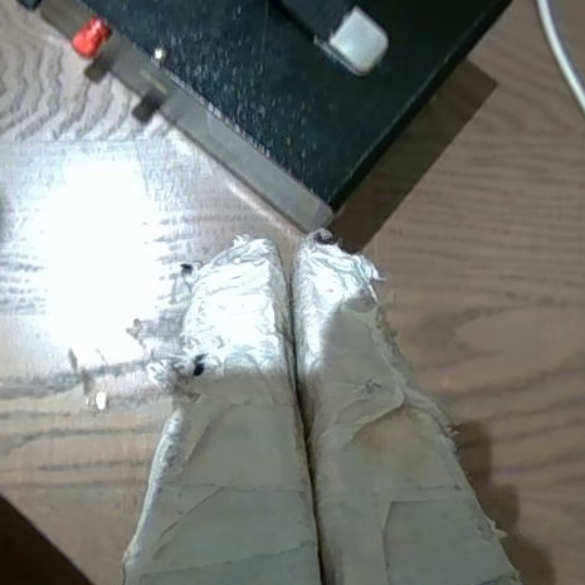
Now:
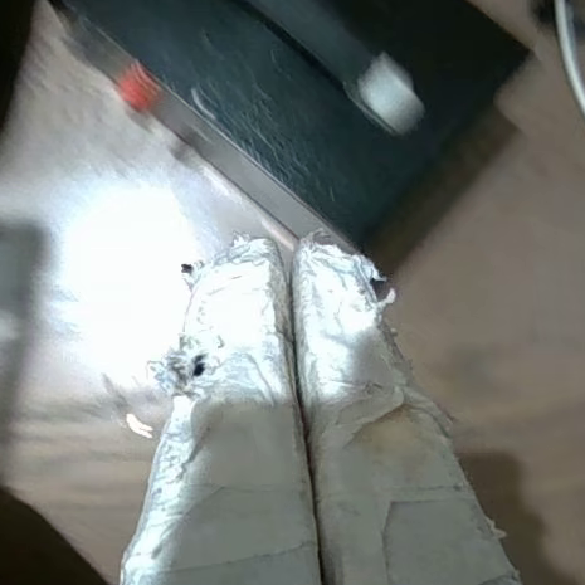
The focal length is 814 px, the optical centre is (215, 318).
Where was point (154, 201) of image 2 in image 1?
[115, 166]
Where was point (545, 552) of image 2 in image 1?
[519, 529]
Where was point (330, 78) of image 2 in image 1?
[299, 25]
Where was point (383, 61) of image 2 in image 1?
[354, 5]
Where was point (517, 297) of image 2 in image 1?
[494, 257]
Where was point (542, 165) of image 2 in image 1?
[518, 120]
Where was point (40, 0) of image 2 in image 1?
out of view
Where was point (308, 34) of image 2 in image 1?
out of view
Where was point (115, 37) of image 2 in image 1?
out of view
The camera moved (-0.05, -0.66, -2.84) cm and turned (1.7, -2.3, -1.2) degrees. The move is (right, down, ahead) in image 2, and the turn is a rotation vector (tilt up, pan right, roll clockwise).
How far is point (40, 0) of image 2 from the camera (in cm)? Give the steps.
In image 1: out of view, so can't triangulate
Depth by eye ≈ 66.9 cm
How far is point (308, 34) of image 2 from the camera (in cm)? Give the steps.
In image 1: out of view, so can't triangulate
Depth by eye ≈ 49.7 cm
